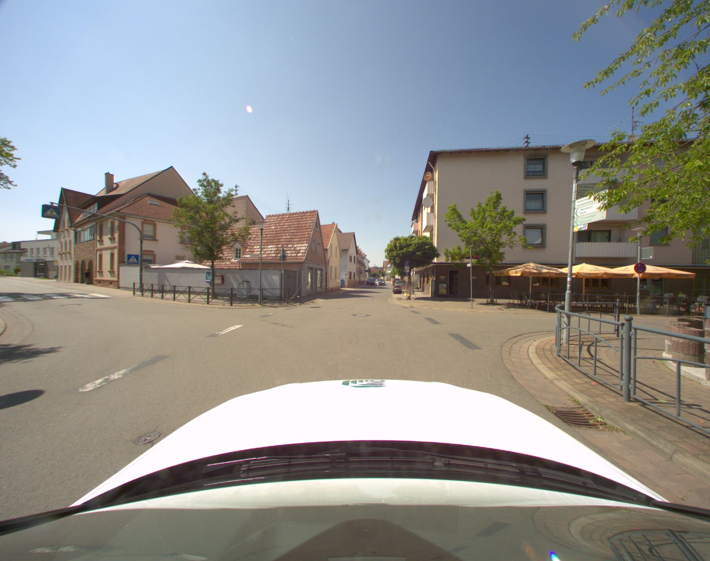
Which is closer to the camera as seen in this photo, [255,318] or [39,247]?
[255,318]

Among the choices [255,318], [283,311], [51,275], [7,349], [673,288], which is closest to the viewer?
[7,349]

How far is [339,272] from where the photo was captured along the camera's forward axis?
1343 inches

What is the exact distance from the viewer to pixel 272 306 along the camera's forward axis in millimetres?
14793

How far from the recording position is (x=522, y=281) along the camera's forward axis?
21.8 meters

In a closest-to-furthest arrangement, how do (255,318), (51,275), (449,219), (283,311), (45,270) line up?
(255,318) < (283,311) < (449,219) < (51,275) < (45,270)

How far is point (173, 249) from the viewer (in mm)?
28864

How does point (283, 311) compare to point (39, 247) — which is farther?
point (39, 247)

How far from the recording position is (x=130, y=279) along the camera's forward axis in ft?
75.2

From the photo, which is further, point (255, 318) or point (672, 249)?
point (672, 249)

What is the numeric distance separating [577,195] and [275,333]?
820 cm

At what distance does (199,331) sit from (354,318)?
4.84 meters

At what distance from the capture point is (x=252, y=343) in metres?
6.13

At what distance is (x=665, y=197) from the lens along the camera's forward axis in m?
5.00

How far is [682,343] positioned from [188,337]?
33.1 feet

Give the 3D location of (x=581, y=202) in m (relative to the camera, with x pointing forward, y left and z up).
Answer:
(6.26, -5.21, 1.78)

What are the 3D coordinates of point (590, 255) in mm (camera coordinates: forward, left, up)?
(20508, -17837, 1800)

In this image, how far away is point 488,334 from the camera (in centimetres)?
743

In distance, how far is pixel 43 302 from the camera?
14207mm

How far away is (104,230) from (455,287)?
36.0 meters

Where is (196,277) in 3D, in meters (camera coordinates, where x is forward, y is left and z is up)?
(19.65, 12.11, 0.07)

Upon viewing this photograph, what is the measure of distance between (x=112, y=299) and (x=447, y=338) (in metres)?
20.5

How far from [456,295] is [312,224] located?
13855 millimetres
